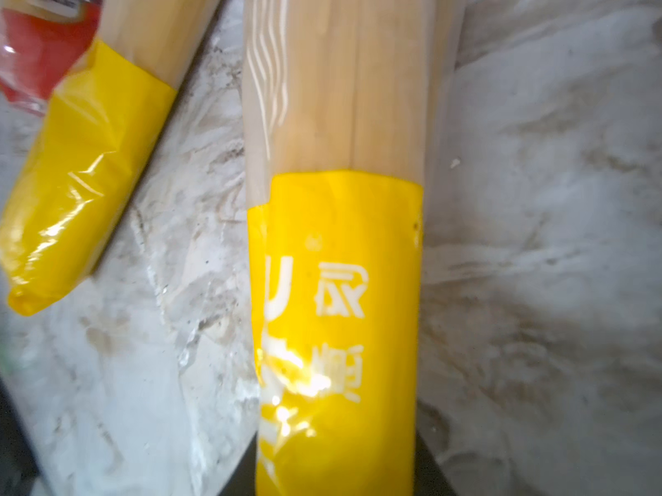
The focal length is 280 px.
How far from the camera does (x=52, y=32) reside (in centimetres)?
17.6

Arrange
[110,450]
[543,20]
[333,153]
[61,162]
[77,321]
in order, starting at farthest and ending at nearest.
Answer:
[77,321], [110,450], [61,162], [543,20], [333,153]

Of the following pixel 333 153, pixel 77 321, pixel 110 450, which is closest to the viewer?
pixel 333 153

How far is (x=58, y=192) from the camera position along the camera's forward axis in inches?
5.89

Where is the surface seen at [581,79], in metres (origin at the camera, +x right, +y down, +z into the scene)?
(0.073, -0.046, 0.079)

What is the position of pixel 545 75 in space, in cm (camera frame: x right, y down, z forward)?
(6.5, -4.9, 8.3)

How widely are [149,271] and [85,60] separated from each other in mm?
106

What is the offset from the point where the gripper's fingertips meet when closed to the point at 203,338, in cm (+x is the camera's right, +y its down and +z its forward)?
(-6.4, -0.7, 4.6)

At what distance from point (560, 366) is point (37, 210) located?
24.0 centimetres

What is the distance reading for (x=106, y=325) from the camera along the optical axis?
0.178 meters

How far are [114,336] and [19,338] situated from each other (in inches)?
5.28

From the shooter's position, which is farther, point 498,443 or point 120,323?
point 120,323

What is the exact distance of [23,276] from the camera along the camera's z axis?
0.519 feet

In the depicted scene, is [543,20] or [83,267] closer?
[543,20]

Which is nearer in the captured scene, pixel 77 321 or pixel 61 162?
pixel 61 162

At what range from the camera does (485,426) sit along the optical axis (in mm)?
86

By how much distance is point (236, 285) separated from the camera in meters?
0.133

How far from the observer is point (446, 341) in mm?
92

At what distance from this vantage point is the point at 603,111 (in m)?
0.077

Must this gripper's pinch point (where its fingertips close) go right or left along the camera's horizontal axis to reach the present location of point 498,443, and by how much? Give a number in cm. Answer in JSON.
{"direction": "right", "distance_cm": 5.1}

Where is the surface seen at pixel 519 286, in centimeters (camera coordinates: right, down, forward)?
(5.8, 1.1, 8.4)

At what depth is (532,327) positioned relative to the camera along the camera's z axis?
82 mm

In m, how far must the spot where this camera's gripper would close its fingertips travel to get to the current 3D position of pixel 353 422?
0.050

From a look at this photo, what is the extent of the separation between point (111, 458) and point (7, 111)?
30.7cm

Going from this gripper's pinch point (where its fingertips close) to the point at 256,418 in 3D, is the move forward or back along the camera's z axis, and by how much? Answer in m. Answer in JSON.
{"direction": "forward", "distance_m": 0.029}

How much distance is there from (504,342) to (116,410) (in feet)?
0.685

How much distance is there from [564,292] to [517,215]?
0.079ft
